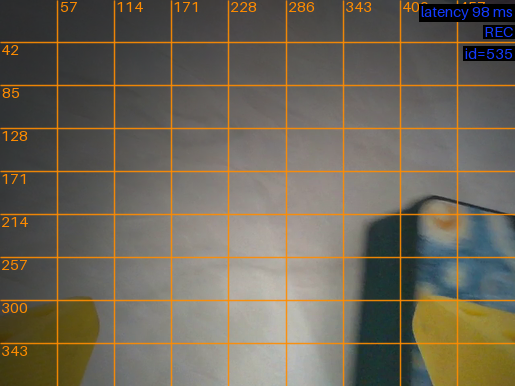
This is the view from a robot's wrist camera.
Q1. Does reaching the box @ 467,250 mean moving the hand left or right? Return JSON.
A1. {"answer": "right"}

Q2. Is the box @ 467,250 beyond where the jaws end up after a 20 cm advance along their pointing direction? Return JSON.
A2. {"answer": false}

